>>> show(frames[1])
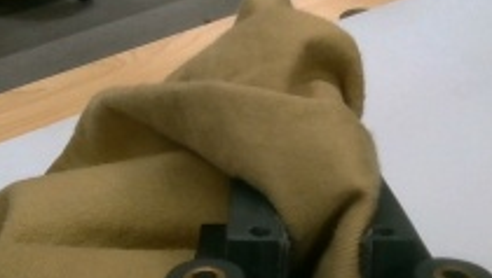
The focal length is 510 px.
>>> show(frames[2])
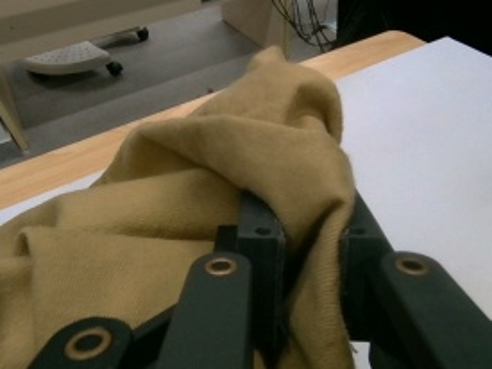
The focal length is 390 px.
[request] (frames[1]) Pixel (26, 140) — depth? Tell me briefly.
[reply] In camera coordinates, pixel (26, 140) has a depth of 41.6 cm.
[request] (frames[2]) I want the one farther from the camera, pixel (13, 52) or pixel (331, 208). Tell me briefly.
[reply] Of pixel (13, 52) and pixel (331, 208), the more remote from the camera is pixel (13, 52).
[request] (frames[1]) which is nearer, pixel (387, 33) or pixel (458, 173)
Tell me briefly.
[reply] Checking pixel (387, 33) against pixel (458, 173), the one with less depth is pixel (458, 173).
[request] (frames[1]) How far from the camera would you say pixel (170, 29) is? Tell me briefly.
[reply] Measured from the camera, pixel (170, 29) is 165.2 cm away.
